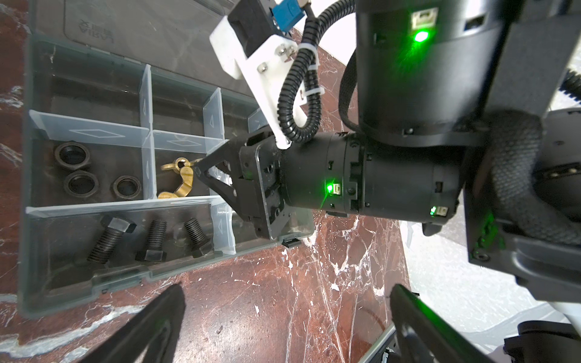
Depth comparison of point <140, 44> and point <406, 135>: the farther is point <140, 44>.
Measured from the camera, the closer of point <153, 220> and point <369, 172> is point <369, 172>.
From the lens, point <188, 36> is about 29.4 cm away.
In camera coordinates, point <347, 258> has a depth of 46.3 cm.
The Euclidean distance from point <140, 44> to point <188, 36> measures 6.8 cm.
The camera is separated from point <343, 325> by 41.4 cm.
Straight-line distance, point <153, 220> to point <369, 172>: 22.9 cm.
